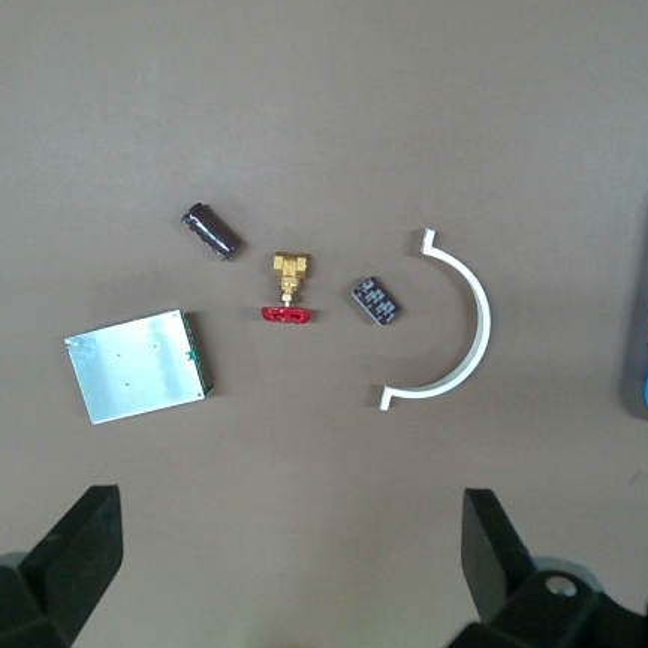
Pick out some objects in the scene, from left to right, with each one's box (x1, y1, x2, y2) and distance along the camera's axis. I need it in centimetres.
silver metal box: [66, 310, 211, 424], 61.1 cm
black cylindrical capacitor: [181, 202, 242, 260], 60.0 cm
brass valve: [274, 251, 308, 307], 60.5 cm
black rectangular component: [352, 277, 401, 325], 60.9 cm
white curved handle: [380, 229, 491, 410], 60.9 cm

